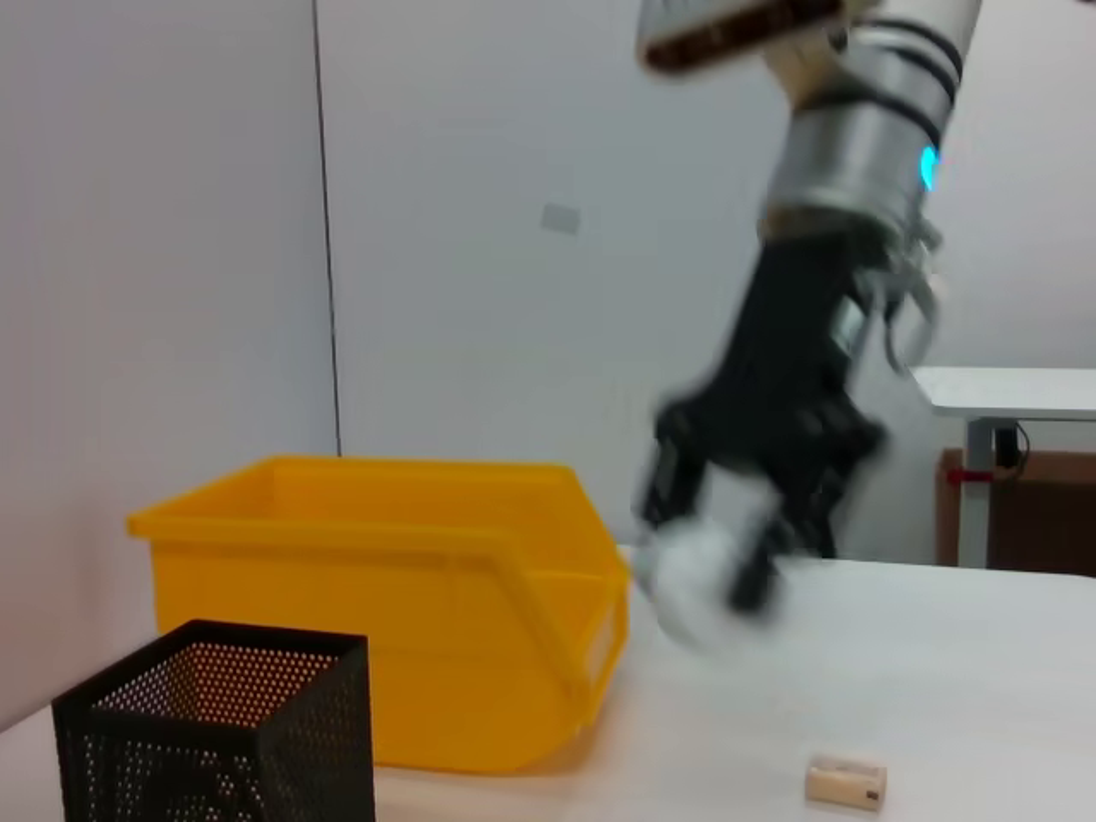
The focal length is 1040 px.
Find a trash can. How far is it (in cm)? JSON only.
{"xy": [396, 584], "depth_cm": 46.8}
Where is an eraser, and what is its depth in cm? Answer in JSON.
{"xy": [848, 783], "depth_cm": 45.1}
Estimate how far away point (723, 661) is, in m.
0.607
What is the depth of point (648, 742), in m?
0.516
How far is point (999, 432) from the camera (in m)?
2.134
